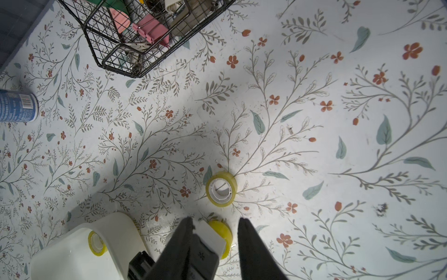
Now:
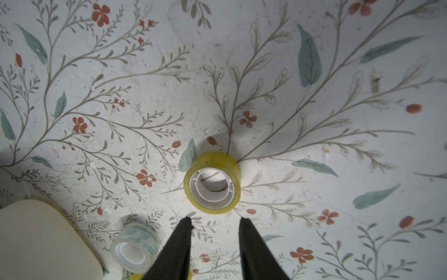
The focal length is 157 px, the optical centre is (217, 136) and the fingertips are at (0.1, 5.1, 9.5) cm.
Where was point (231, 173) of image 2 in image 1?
[229, 181]
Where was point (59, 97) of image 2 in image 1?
[145, 150]
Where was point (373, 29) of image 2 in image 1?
[281, 109]
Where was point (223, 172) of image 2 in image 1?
[227, 182]
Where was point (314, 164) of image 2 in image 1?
[274, 173]
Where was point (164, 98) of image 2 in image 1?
[195, 146]
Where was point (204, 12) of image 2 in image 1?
[212, 109]
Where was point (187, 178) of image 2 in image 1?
[207, 187]
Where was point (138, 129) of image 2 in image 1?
[182, 163]
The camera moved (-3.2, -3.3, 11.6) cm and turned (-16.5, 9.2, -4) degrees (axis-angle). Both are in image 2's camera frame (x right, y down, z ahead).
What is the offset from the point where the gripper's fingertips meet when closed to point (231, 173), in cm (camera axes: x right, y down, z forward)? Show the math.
In image 1: (229, 181)
Lens distortion: small
Corrected for the turn = (229, 181) rotated by (16.5, -9.2, 4) degrees = (202, 134)
Disparity in y = 134 − 173 = -39 px
Pixels from centre = 134 − 136 = -2 px
Depth = (focal length × move down − pixels from centre × move ahead) / disparity = (157 × (-3.3) − (-2) × 11.6) / (-39) = (-518.1 − (-23.2)) / (-39) = -494.9 / (-39) = 12.7 cm
Right of the camera ≈ 1.2 cm
Down from the camera ≈ 2.8 cm
Offset = (right, down, depth) − fingertips = (1.2, 2.8, 12.7) − (0.1, 5.1, 9.5) = (1.1, -2.3, 3.2) cm
Between the fingers? no
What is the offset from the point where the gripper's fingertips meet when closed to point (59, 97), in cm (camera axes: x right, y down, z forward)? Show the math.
In image 1: (145, 150)
Lens distortion: small
Corrected for the turn = (145, 150) rotated by (16.5, -9.2, 4) degrees = (110, 97)
Disparity in x = 110 − 59 = 51 px
Pixels from centre = 110 − 217 = -107 px
Depth = (focal length × move right − pixels from centre × move ahead) / disparity = (157 × (-3.2) − (-107) × 11.6) / 51 = (-502.4 − (-1241.2)) / 51 = 738.8 / 51 = 14.5 cm
Right of the camera ≈ -14.6 cm
Down from the camera ≈ -3.4 cm
Offset = (right, down, depth) − fingertips = (-14.6, -3.4, 14.5) − (0.1, 5.1, 9.5) = (-14.7, -8.5, 5.0) cm
Between the fingers? no
